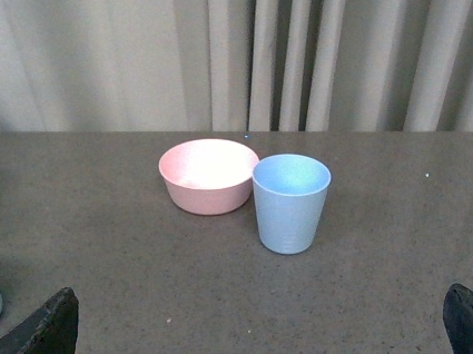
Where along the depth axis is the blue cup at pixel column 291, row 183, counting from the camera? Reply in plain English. Roughly 47.8 cm.
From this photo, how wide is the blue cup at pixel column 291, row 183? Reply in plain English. It measures about 6.6 cm.
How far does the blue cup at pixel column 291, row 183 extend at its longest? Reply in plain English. 10.4 cm end to end.
